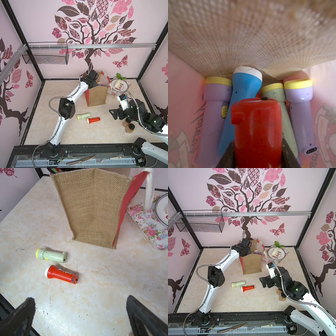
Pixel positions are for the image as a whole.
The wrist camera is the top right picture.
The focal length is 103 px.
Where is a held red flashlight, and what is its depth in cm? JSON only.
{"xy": [256, 127], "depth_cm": 6.4}
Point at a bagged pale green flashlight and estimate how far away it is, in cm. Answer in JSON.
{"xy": [288, 125], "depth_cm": 17.3}
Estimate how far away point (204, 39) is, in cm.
6.8
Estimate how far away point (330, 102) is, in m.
0.16
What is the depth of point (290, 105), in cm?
18.6
